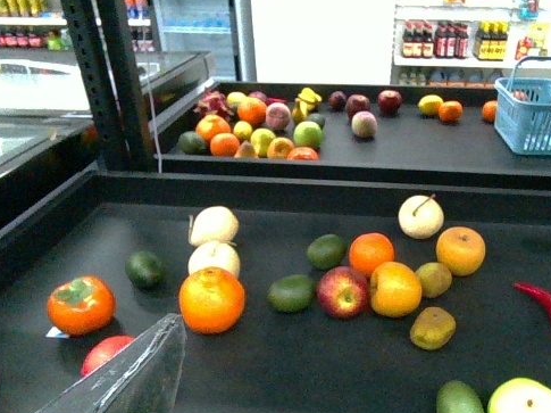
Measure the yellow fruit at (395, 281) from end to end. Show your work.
True size: about 8.7 cm
Opposite edges: (395, 262), (395, 317)
Apparent size = 317 - 262 = 55 px
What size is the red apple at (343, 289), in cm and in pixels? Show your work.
True size: about 7.9 cm
Opposite edges: (343, 266), (343, 317)
Apparent size = 317 - 266 = 51 px
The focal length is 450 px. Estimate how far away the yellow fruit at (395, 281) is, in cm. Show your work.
Depth = focal length * true size / apparent size = 450 * 8.7 / 55 = 71.2 cm
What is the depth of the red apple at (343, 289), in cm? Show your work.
Depth = focal length * true size / apparent size = 450 * 7.9 / 51 = 69.7 cm
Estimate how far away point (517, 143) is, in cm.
137.1
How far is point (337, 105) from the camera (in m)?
1.655
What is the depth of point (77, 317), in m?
0.643
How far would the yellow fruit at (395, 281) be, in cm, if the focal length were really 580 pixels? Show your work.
Depth = focal length * true size / apparent size = 580 * 8.7 / 55 = 91.7 cm
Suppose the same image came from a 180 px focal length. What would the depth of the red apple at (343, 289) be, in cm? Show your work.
Depth = focal length * true size / apparent size = 180 * 7.9 / 51 = 27.9 cm
